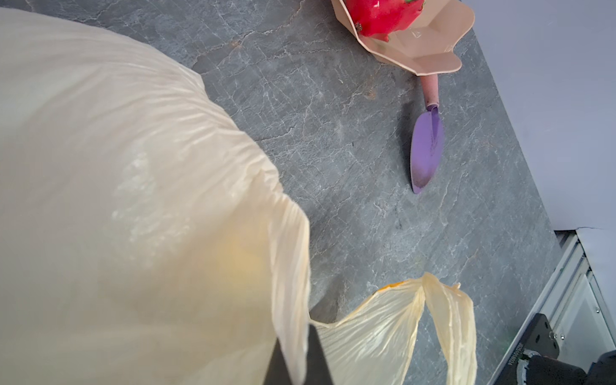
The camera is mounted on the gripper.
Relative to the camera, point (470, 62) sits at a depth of 511mm.
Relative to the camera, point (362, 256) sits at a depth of 333mm.
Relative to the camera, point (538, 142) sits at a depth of 554mm.
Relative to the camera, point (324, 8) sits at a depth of 355mm.
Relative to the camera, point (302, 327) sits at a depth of 88mm.
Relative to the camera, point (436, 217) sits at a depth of 406mm.
